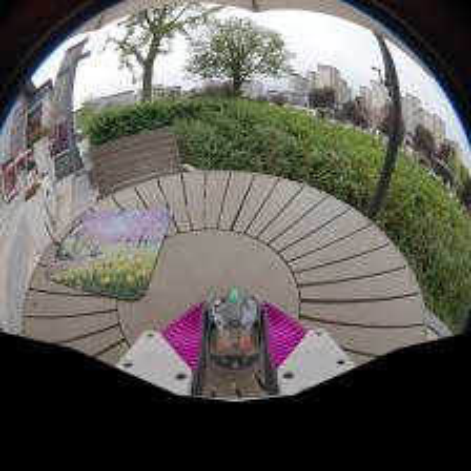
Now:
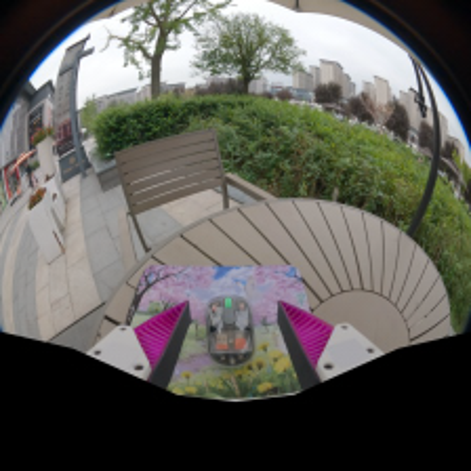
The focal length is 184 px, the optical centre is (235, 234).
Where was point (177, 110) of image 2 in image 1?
[164, 112]
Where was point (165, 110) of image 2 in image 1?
[152, 112]
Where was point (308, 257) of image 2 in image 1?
[190, 205]
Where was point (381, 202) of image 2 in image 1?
[350, 192]
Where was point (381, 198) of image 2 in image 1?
[350, 187]
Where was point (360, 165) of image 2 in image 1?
[330, 157]
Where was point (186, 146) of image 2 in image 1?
[148, 141]
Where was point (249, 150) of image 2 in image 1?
[226, 149]
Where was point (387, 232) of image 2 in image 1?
[305, 193]
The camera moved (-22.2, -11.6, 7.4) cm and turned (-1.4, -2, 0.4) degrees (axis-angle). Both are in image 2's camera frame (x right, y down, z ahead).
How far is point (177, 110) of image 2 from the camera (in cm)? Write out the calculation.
Same point in image 1: (164, 112)
Lens distortion: too large to triangulate
Depth ≈ 263.2 cm
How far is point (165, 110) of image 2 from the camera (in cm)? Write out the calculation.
Same point in image 1: (152, 112)
Lens distortion: too large to triangulate
Depth ≈ 249.3 cm
